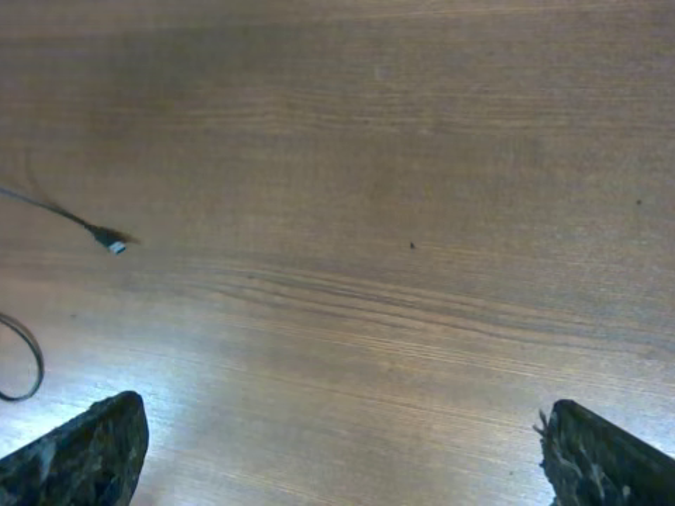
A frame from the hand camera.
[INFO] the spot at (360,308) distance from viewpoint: 41.0 centimetres
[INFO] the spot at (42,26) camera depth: 52.4 centimetres
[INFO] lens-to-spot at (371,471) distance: 40.5 centimetres
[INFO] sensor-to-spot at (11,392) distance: 52.7 centimetres
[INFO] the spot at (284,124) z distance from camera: 43.6 centimetres
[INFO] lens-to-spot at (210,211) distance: 45.6 centimetres
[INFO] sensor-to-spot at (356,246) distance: 41.3 centimetres
